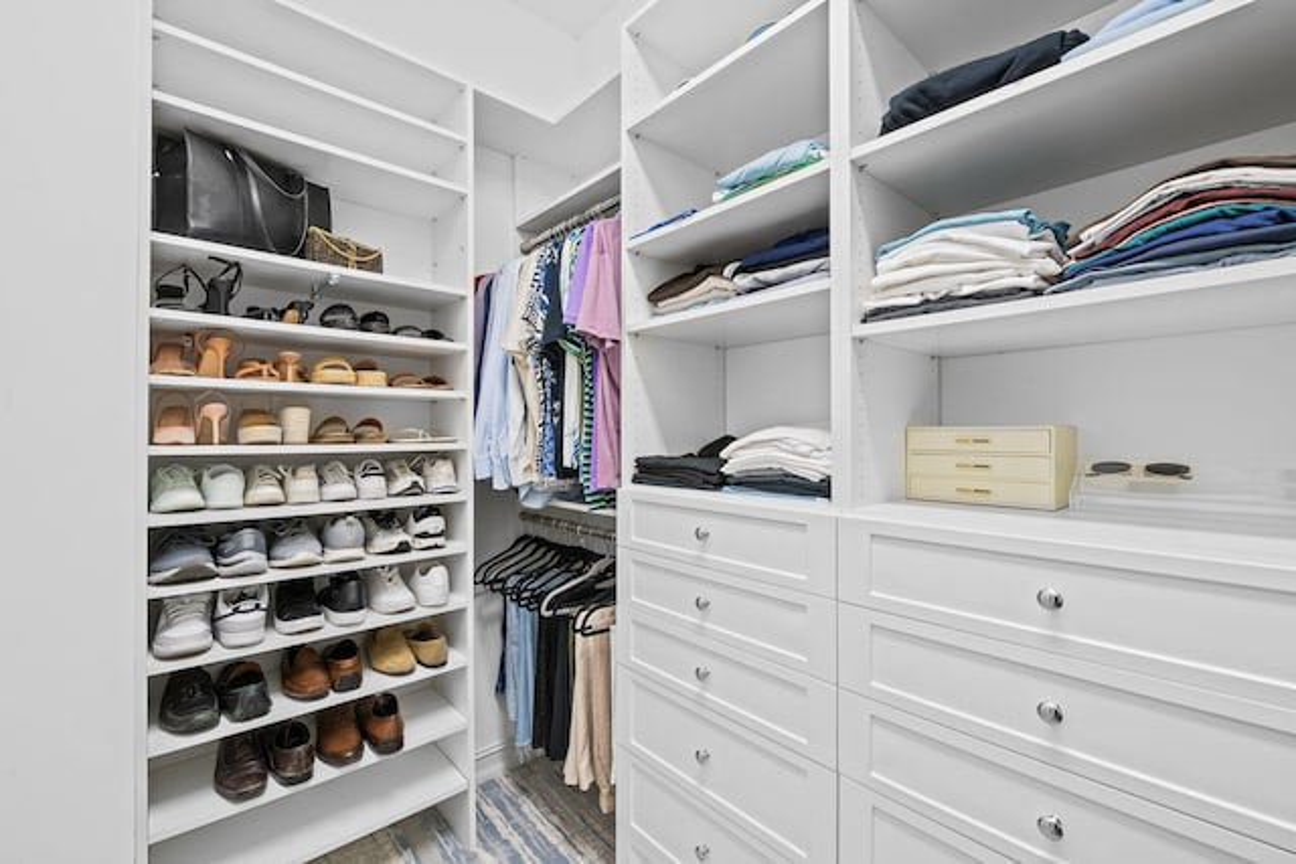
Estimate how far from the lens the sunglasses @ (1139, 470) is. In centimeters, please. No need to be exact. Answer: 93 centimeters.
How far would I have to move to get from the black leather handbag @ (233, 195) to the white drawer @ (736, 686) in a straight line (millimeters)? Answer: 1384 millimeters.
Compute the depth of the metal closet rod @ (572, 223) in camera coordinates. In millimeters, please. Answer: 1746 millimeters.
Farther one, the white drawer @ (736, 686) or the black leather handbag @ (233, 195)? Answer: The black leather handbag.
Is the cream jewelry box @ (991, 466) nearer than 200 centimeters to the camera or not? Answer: Yes.
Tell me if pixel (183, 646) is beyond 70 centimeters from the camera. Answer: Yes.
